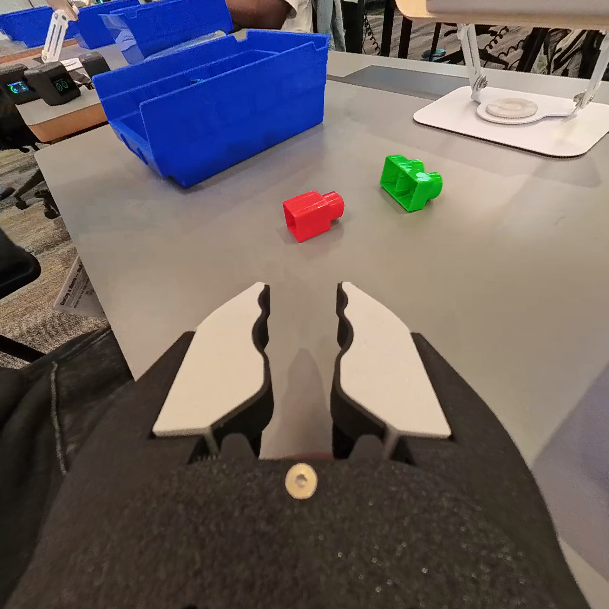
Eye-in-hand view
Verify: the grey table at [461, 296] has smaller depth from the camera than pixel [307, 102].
Yes
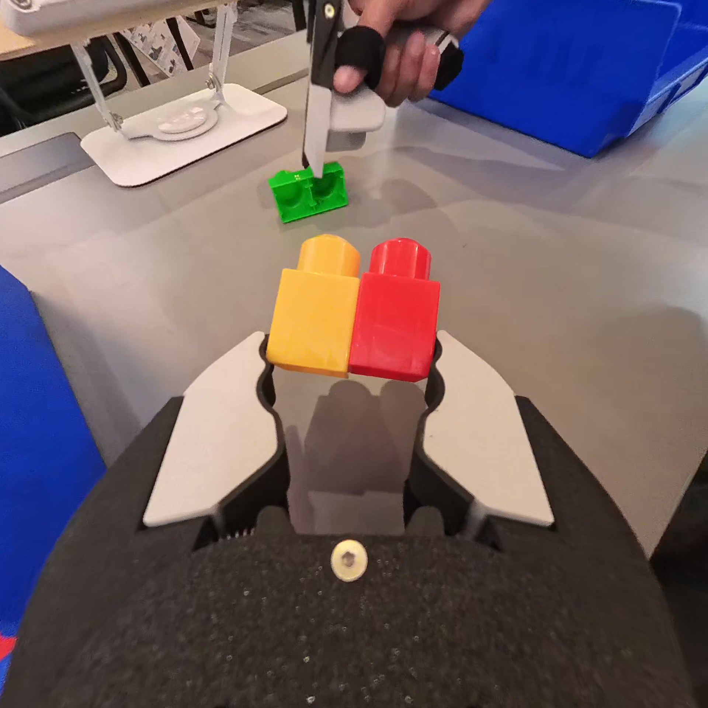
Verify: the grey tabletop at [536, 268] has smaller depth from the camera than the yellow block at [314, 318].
No
